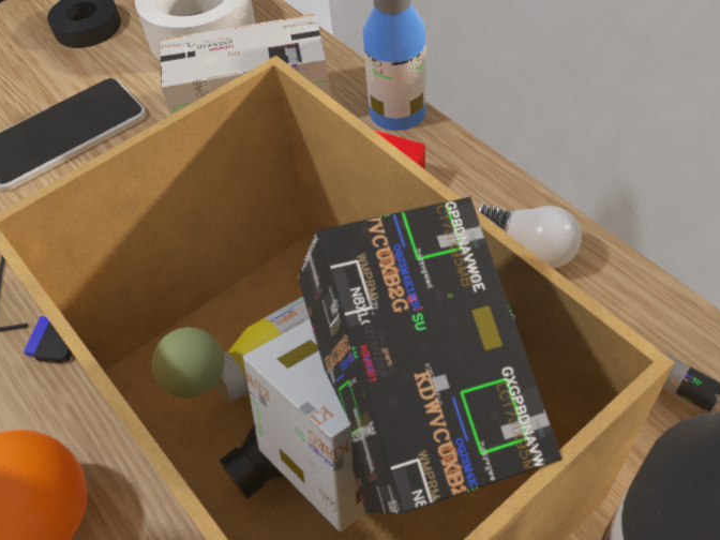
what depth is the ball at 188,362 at 45.0 centimeters.
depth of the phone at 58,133 70.1 centimeters.
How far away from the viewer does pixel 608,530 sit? 35.1 centimeters.
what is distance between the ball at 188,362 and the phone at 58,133 35.3 centimeters.
